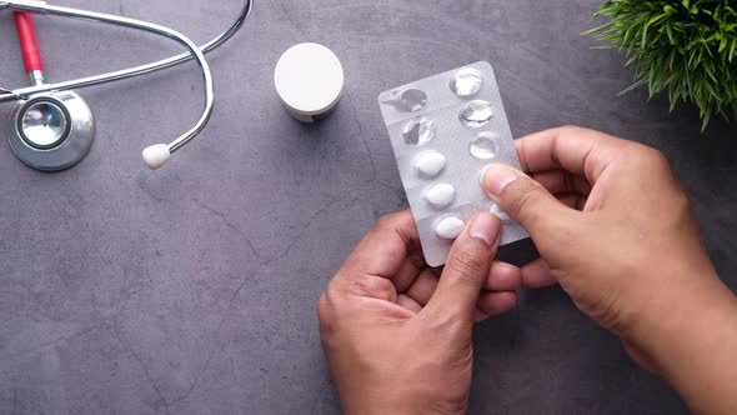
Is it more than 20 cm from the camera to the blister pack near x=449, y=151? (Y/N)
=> Y.
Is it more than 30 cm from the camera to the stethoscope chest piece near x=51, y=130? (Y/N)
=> Y.
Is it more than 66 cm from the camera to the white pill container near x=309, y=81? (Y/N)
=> N.
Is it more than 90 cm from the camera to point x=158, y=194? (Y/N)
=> N.
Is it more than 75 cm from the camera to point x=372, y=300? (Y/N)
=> N.
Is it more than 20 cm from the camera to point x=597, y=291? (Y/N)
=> Y.
